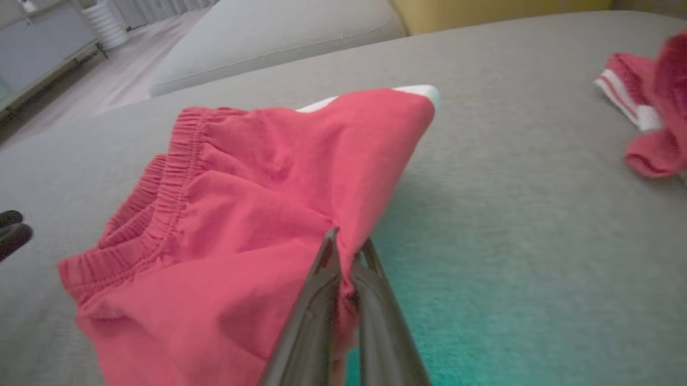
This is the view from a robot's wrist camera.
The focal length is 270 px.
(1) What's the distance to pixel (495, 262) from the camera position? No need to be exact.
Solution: 12 cm.
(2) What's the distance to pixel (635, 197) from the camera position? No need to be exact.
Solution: 13 cm.
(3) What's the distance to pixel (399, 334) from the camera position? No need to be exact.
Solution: 6 cm.
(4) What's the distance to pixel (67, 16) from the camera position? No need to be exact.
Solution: 201 cm.
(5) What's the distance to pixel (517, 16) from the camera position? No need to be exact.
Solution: 39 cm.
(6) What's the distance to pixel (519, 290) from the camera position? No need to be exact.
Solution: 12 cm.
